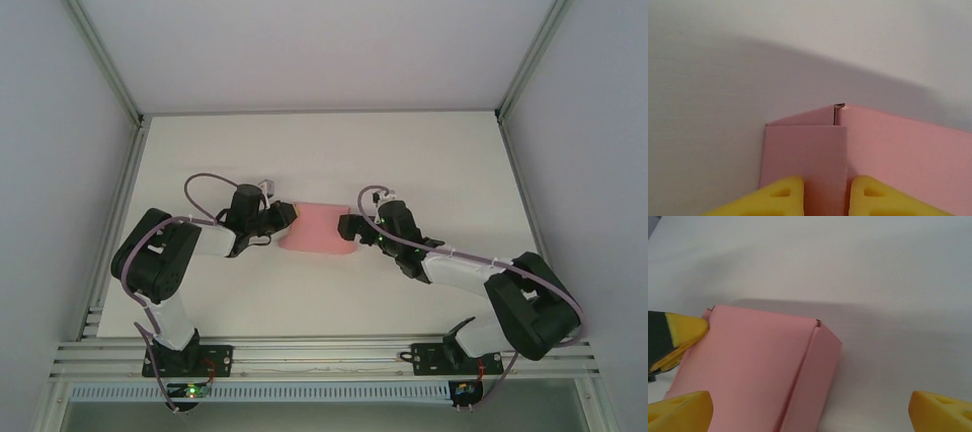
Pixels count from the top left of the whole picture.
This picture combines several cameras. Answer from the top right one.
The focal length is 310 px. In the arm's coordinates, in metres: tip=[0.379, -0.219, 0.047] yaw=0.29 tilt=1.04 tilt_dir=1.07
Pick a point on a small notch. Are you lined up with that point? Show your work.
Small notch: at (839, 106)
Going straight down, the gripper lands at: (765, 183)
Gap right in the picture ≈ -0.004 m
Gap up in the picture ≈ 0.026 m
Picture right, in the arm's axes = (cos(yaw), sin(yaw)) = (cos(0.29), sin(0.29)) = (0.958, 0.286)
Picture up, in the arm's axes = (-sin(yaw), cos(yaw)) = (-0.286, 0.958)
Move = gap right × picture right + gap up × picture up = -0.004 × (0.958, 0.286) + 0.026 × (-0.286, 0.958) = (-0.011, 0.024) m
New position = tip + move = (0.379, -0.219) + (-0.011, 0.024) = (0.368, -0.195) m
Length of the move = √((-0.011)² + 0.024²) = 0.026 m
Lined up (within 0.02 m)? 0.026 ≥ 0.02, so no
